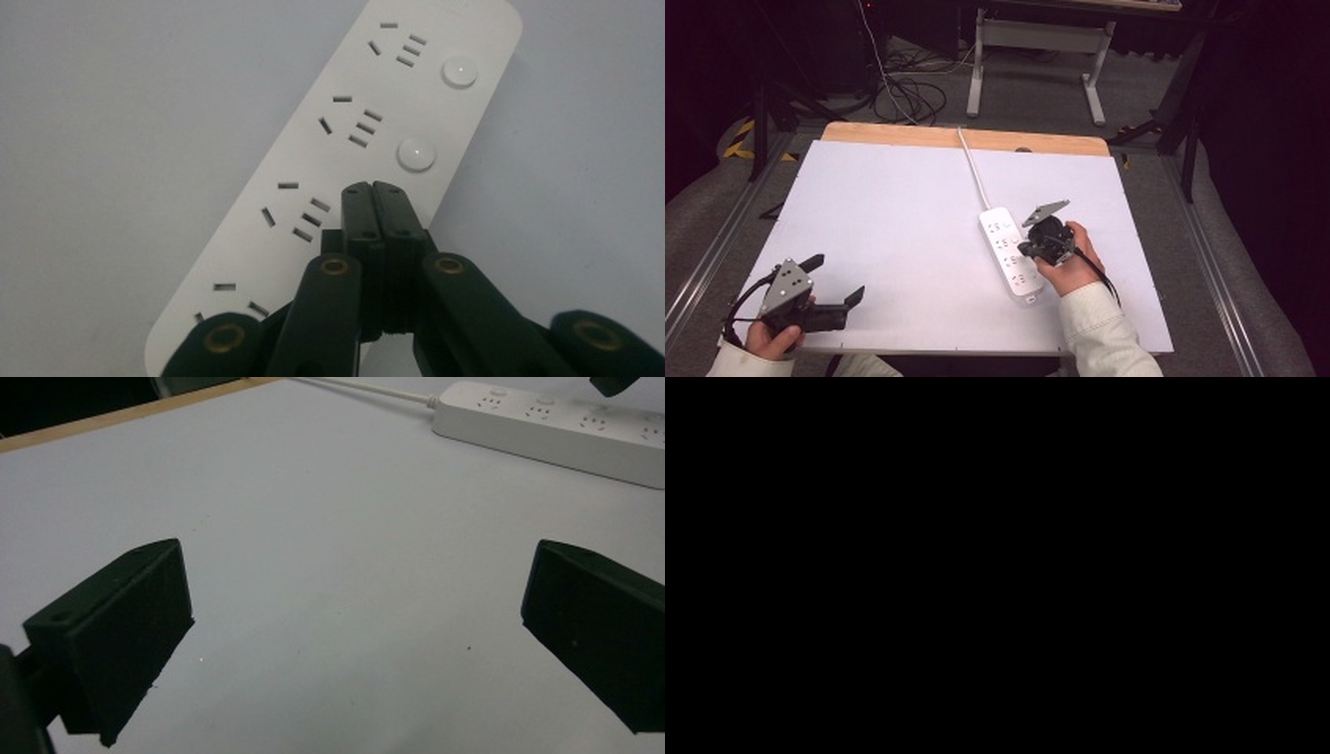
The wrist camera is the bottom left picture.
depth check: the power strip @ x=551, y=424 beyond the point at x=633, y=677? Yes.
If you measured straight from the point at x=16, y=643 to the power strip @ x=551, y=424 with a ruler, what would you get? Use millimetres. roughly 413 millimetres
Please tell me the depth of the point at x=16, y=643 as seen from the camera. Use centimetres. About 19.5 centimetres from the camera.
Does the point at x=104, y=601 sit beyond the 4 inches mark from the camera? No.
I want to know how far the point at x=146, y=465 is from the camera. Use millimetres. I'd estimate 332 millimetres.
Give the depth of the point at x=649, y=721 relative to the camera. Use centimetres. Close to 6.4 centimetres.
